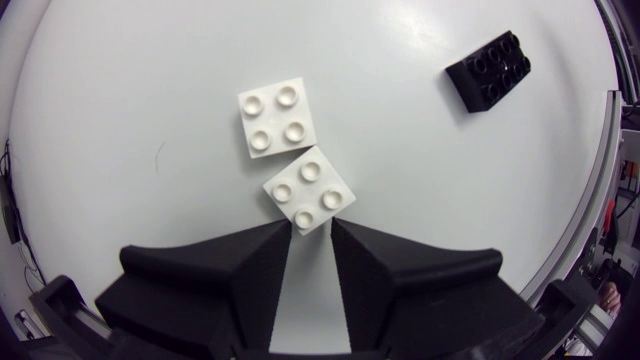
In this image, the depth of the spot at (438, 51) is roughly 10.7cm.
In this image, the depth of the spot at (393, 226) is roughly 12.1cm.
In this image, the depth of the spot at (321, 210) is roughly 10.6cm.
In this image, the depth of the spot at (211, 223) is roughly 12.7cm.
In this image, the depth of the spot at (304, 327) is roughly 13.4cm.
